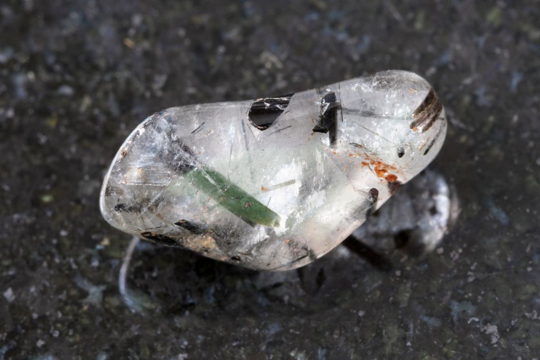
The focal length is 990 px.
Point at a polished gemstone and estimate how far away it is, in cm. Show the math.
Pixel: (272, 167)
Edge pixels: (103, 211), (445, 127)
Apparent size = √((445 - 103)² + (211 - 127)²) = 352 px
Physical size ≈ 2.1 cm
Depth = focal length · physical size / apparent size = 990 · 2.1 / 352 = 5.9 cm
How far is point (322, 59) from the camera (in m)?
0.07
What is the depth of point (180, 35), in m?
0.07
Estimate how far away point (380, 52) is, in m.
0.07
